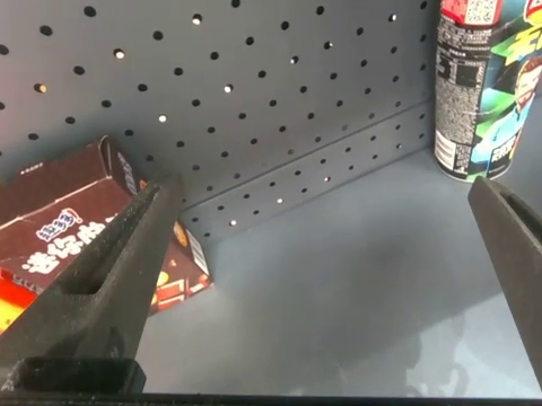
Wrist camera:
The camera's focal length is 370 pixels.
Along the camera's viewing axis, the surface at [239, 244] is 35.4 cm out.
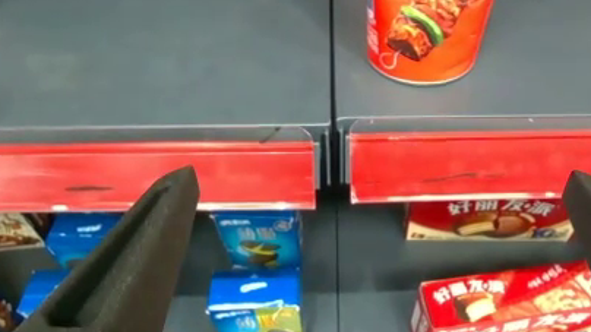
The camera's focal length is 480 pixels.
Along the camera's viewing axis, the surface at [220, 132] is 29.1 cm out.
